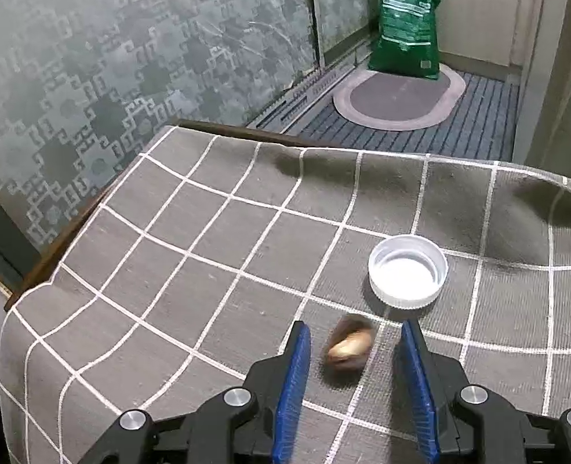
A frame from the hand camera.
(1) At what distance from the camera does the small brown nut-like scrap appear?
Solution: 116 mm
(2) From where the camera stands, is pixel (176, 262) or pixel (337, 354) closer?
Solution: pixel (337, 354)
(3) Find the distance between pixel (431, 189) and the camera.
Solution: 150 mm
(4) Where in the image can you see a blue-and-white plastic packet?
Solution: no blue-and-white plastic packet in this image
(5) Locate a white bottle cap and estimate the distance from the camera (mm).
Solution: (408, 272), 140 mm
